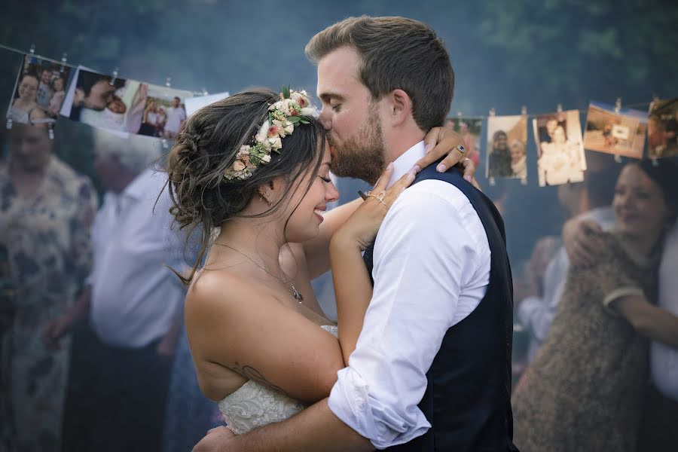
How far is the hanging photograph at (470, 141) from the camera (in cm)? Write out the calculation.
Opposite edges: (475, 117), (475, 168)
True size ≈ 35.6 cm
Size in the image = 168 − 117 = 51 px
Focal length ≈ 630 px
Distance from the camera = focal length × true size / size in the image = 630 × 35.6 / 51 = 439.8 cm
